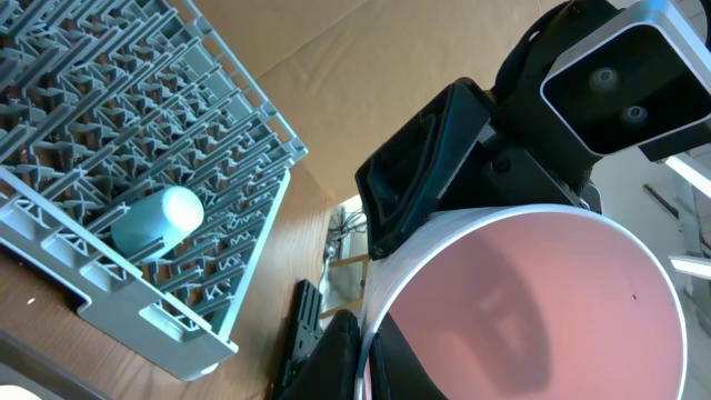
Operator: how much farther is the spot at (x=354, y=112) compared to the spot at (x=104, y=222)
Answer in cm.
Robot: 50.4cm
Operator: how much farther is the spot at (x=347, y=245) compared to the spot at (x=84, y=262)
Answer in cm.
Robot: 228.0cm
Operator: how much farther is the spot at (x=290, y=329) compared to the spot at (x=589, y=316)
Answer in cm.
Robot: 52.9cm
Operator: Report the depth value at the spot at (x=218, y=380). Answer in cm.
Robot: 48.8cm
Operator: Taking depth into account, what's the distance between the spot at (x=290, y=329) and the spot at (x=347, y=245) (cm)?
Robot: 197.3cm
